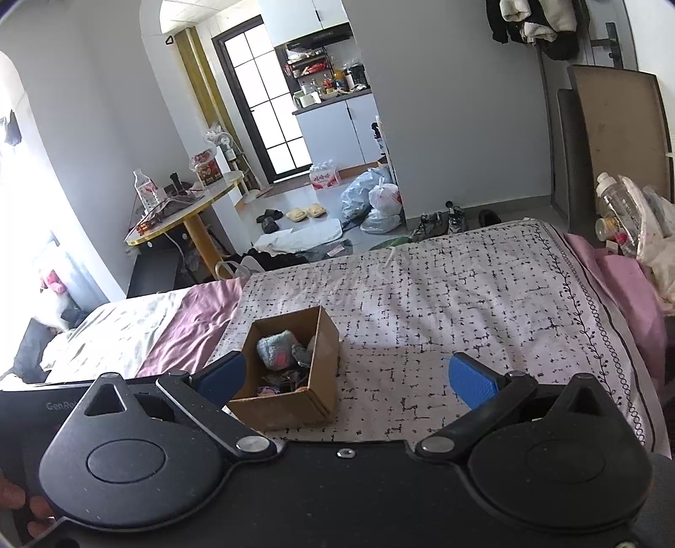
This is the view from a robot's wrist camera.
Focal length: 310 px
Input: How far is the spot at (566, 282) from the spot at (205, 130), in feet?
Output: 11.1 ft
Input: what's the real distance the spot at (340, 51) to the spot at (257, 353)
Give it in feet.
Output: 9.8 ft
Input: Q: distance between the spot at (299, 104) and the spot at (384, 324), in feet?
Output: 8.7 ft
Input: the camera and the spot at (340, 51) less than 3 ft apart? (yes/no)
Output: no
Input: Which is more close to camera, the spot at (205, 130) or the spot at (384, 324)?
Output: the spot at (384, 324)
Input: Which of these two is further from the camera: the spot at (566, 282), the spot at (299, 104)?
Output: the spot at (299, 104)
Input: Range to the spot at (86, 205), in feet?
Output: 4.1 ft
